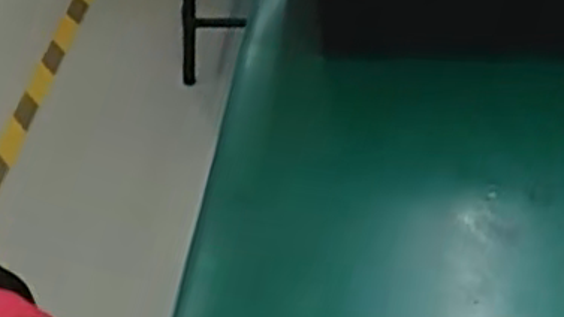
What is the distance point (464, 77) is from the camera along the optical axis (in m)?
0.44

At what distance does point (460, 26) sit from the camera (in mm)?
464

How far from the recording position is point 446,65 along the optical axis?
0.44 metres

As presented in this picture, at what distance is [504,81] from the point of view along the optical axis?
0.44 metres

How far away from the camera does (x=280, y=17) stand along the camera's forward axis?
532 millimetres
